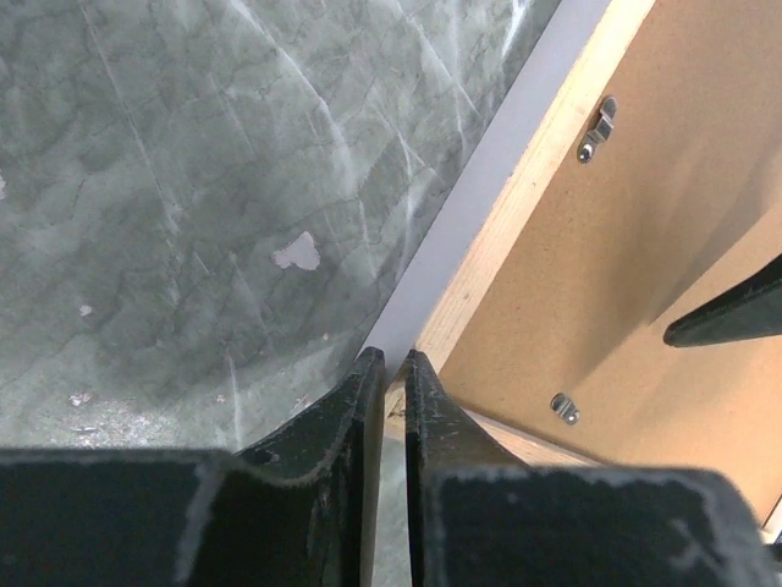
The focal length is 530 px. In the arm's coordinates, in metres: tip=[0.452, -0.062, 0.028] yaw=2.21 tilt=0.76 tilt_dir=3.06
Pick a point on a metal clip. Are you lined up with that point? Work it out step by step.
Metal clip: at (600, 129)
Where the gripper would land, going straight down: (371, 339)
Gap right in the picture: about 0.078 m
Gap up in the picture: about 0.061 m
Picture right, in the arm's axes = (cos(yaw), sin(yaw)) = (cos(2.21), sin(2.21)) = (-0.597, 0.803)
Picture up, in the arm's axes = (-sin(yaw), cos(yaw)) = (-0.803, -0.597)
Move = gap right * picture right + gap up * picture up = 0.078 * (-0.597, 0.803) + 0.061 * (-0.803, -0.597) = (-0.096, 0.026) m
Target = tip + move = (0.452, -0.062) + (-0.096, 0.026) = (0.356, -0.036) m
Distance to move = sqrt((-0.096)^2 + 0.026^2) = 0.099 m
Lined up (within 0.02 m)? 0.099 >= 0.02, so no
